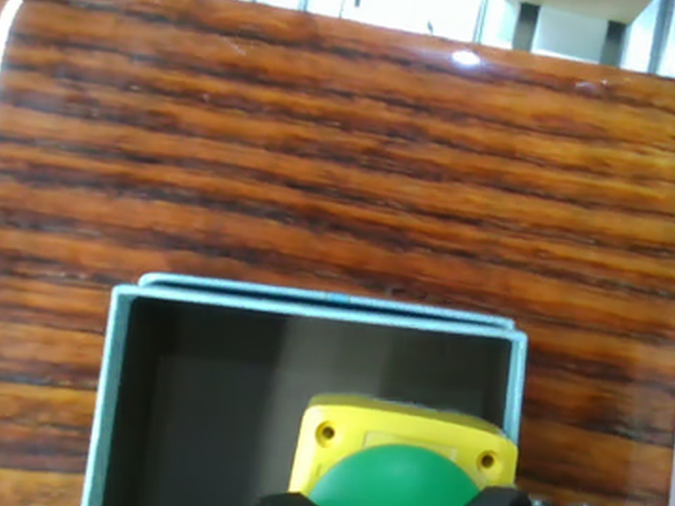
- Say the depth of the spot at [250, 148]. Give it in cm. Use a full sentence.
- The spot at [250, 148] has a depth from the camera of 37.6 centimeters.
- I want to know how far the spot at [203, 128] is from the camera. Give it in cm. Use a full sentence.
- Seen from the camera, the spot at [203, 128] lies at a depth of 37.8 centimeters.
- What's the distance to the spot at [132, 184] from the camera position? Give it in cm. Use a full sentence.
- In camera coordinates, the spot at [132, 184] has a depth of 37.9 centimeters.
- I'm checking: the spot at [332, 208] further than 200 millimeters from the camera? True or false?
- true
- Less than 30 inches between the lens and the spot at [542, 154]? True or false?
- true
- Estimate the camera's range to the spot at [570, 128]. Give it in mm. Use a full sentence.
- Seen from the camera, the spot at [570, 128] lies at a depth of 365 millimeters.
